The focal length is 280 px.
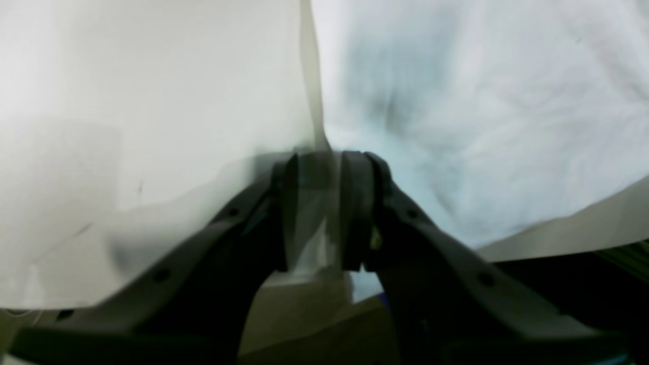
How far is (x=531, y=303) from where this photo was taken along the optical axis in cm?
5.6

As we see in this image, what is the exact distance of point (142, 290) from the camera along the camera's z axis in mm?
56

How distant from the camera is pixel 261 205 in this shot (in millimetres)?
89

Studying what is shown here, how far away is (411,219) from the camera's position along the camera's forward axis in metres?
0.080

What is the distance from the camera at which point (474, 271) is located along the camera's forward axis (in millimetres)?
63

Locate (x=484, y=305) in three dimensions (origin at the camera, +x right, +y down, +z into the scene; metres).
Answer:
(0.030, 0.024, 0.054)

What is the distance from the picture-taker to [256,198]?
0.297 feet

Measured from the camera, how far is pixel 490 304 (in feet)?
0.178

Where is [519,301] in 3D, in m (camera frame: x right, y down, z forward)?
(0.039, 0.024, 0.056)

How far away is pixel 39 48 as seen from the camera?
85 mm

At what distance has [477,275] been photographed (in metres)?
0.062

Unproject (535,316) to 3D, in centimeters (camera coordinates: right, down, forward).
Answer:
(4.0, 2.5, 5.2)
